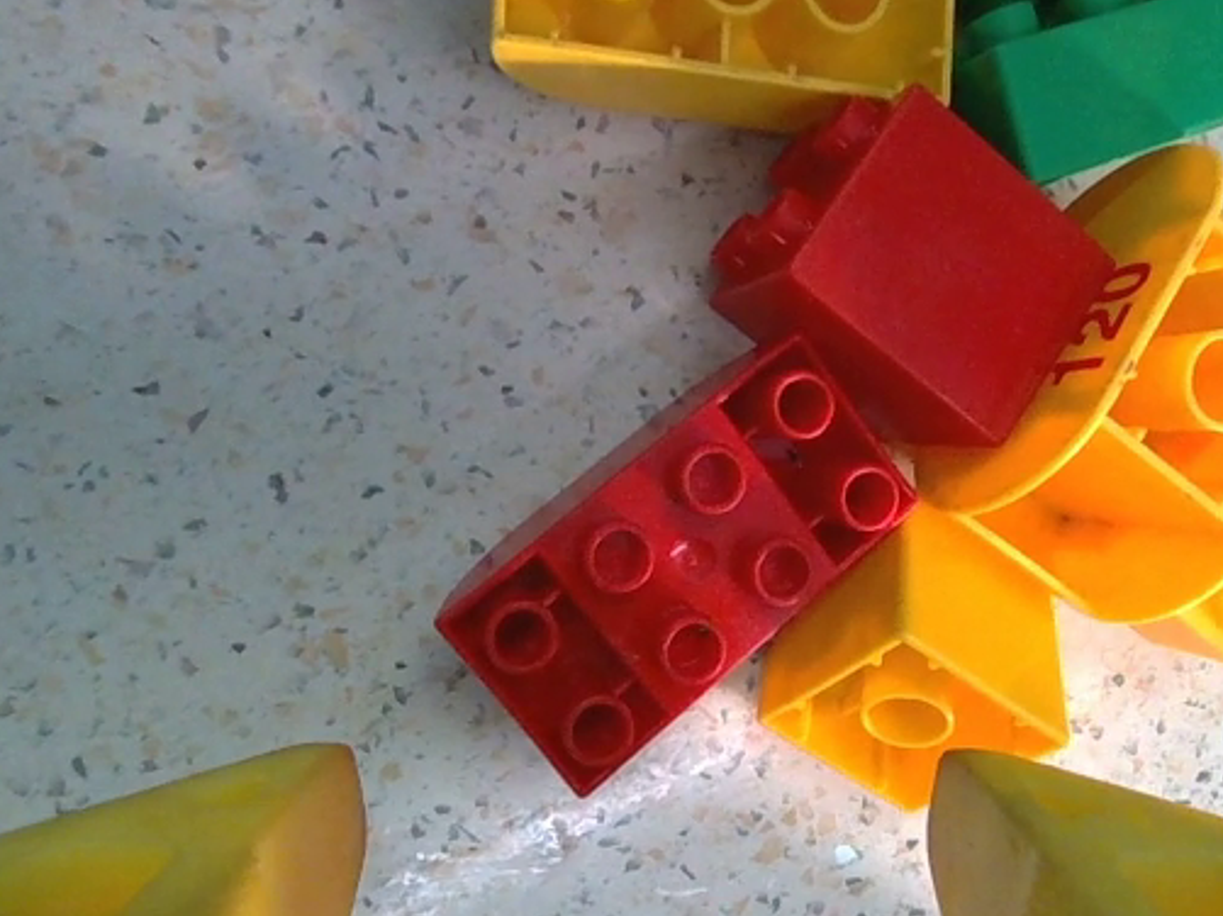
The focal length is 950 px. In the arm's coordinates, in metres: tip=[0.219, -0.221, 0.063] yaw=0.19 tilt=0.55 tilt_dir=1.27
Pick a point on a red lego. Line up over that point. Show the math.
Red lego: pixel (671, 561)
Going straight down, the gripper lands at: (576, 712)
Error right in the picture ≈ 0.013 m
Error up in the picture ≈ 0.019 m
Picture right, in the arm's axes = (cos(yaw), sin(yaw)) = (cos(0.19), sin(0.19)) = (0.982, 0.189)
Picture up, in the arm's axes = (-sin(yaw), cos(yaw)) = (-0.189, 0.982)
Move = error right × picture right + error up × picture up = 0.013 × (0.982, 0.189) + 0.019 × (-0.189, 0.982) = (0.009, 0.021) m
New position = tip + move = (0.219, -0.221) + (0.009, 0.021) = (0.228, -0.200) m
Distance to move = √(0.009² + 0.021²) = 0.023 m
Lined up before moving (within 0.02 m)? 0.023 ≥ 0.02, so no
